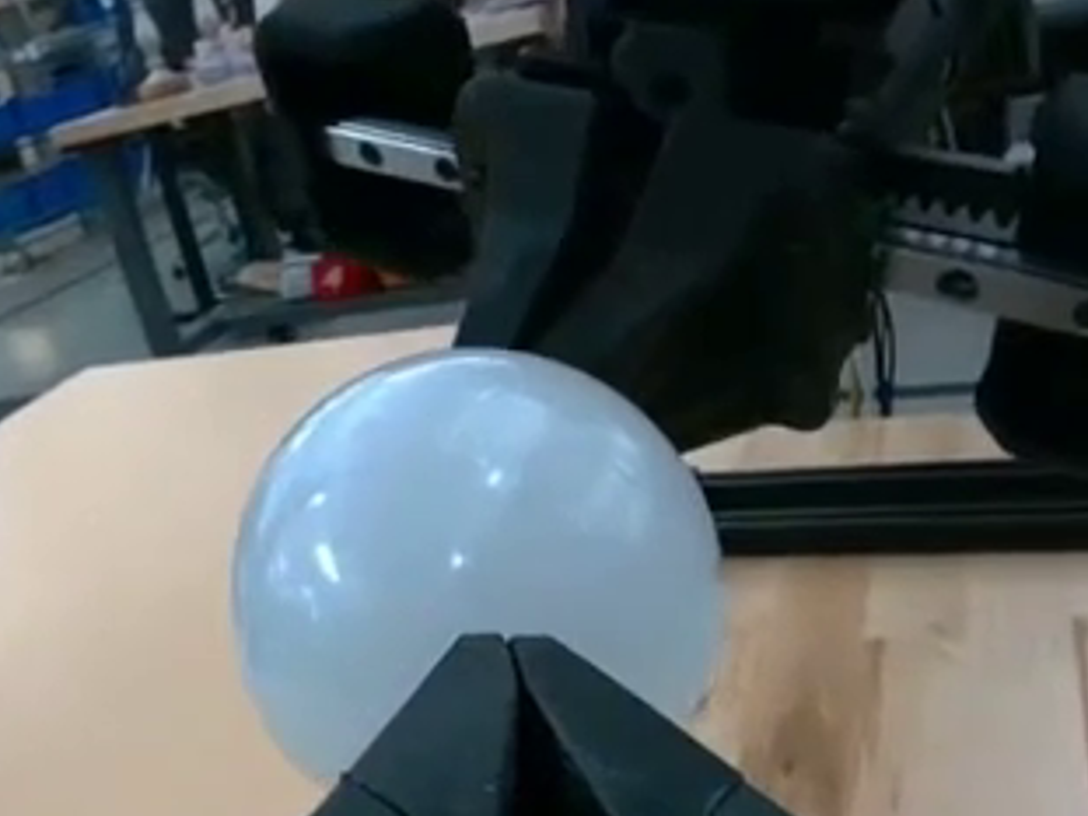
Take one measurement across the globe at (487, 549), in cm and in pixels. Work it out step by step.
True size ≈ 6.1 cm
Edges: (231, 591), (707, 513)
Apparent size = √((707 − 231)² + (591 − 513)²) = 482 px
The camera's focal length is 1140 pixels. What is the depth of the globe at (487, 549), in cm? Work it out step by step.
Distance = focal length × true size / apparent size = 1140 × 6.1 / 482 = 14.4 cm
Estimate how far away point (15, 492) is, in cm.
106.7
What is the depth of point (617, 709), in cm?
8.6
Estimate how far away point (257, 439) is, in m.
1.036
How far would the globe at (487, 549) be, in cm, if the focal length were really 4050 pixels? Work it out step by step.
Distance = focal length × true size / apparent size = 4050 × 6.1 / 482 = 51.3 cm
